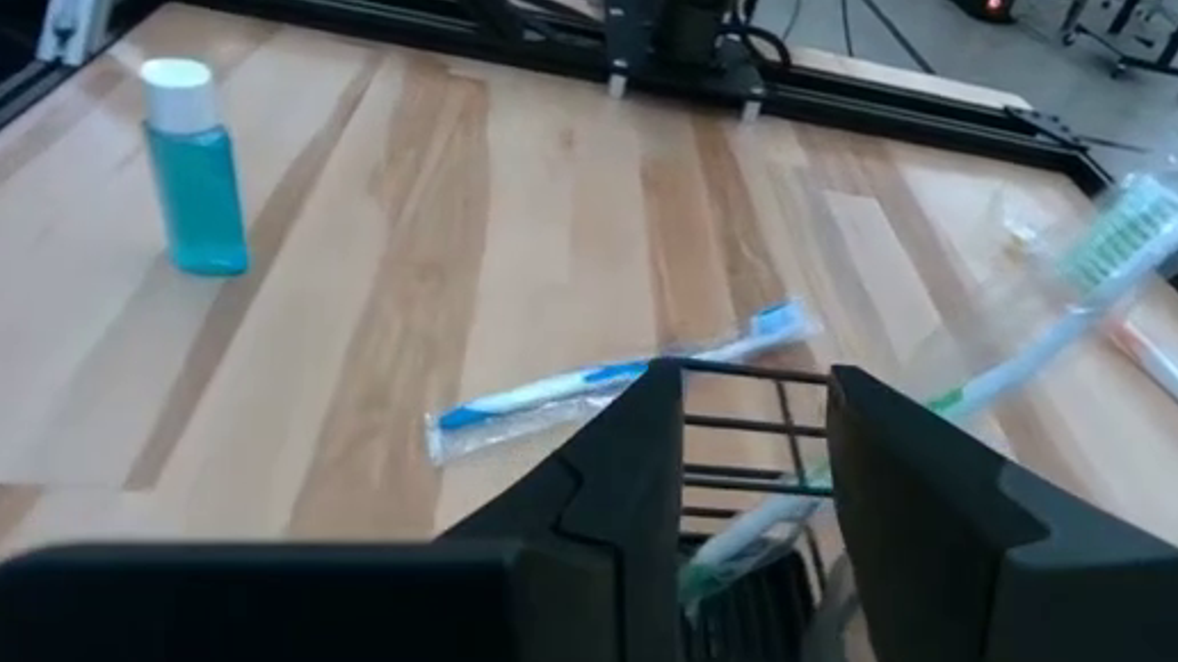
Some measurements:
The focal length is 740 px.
**Measure the width of the blue-liquid bottle from the image. (in millimeters)**
approx. 28 mm

**Between the white cap and the toothbrush at pixel x=1154, y=220, which is further from where the shot was taken?**
the white cap

**Give the depth of the blue-liquid bottle relative to the camera. (in millimeters)**
approx. 281 mm

